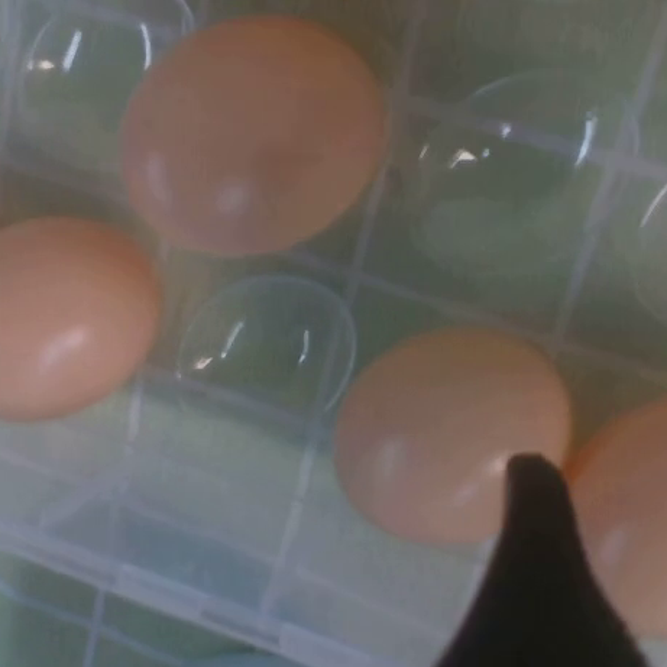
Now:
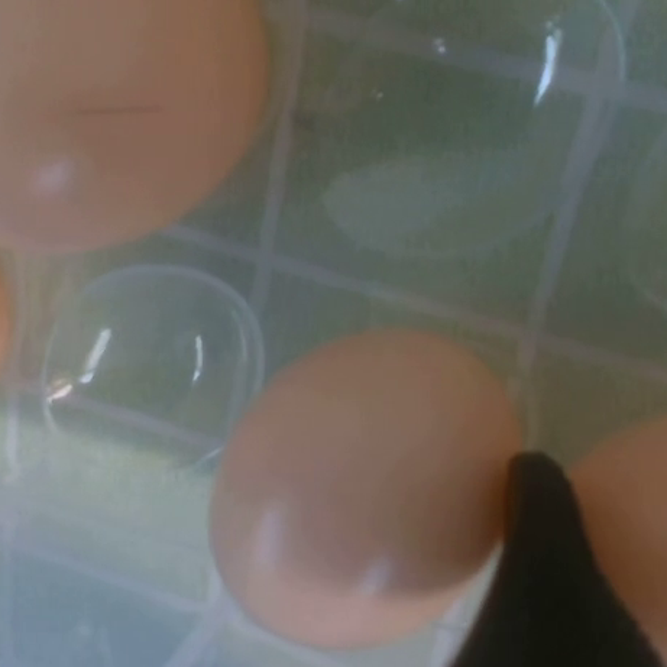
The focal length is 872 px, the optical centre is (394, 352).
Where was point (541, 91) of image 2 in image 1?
[580, 158]
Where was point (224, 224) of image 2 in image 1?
[329, 249]
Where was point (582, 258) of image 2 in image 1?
[599, 282]
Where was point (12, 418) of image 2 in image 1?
[137, 398]
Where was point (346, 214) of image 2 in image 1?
[423, 244]
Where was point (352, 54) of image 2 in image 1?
[437, 128]
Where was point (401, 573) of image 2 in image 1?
[463, 496]
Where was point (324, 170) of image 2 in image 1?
[409, 210]
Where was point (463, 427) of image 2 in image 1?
[510, 395]
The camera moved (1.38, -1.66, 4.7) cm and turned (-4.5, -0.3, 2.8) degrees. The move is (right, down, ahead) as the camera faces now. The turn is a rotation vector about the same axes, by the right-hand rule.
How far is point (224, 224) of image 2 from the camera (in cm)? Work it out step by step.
In image 1: (329, 249)
Lens distortion: small
With the camera's turn undone = (329, 249) rotated by (4.5, 0.3, -2.8) degrees = (326, 182)
Disparity in x = 326 − 224 = 102 px
Pixels from centre = 326 − 394 = -68 px
Depth = (focal length × move right − pixels from centre × move ahead) / disparity = (872 × 1.38 − (-68) × 4.7) / 102 = (1203.36 − (-319.6)) / 102 = 1522.96 / 102 = 14.9 cm
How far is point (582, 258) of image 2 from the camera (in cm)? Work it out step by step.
In image 1: (599, 282)
Lens distortion: small
With the camera's turn undone = (599, 282) rotated by (4.5, 0.3, -2.8) degrees = (600, 202)
Disparity in y = 202 − 258 = -56 px
Pixels from centre = 202 − 352 = -150 px
Depth = (focal length × move down − pixels from centre × move ahead) / disparity = (872 × (-1.66) − (-150) × 4.7) / (-56) = (-1447.52 − (-705)) / (-56) = -742.52 / (-56) = 13.3 cm
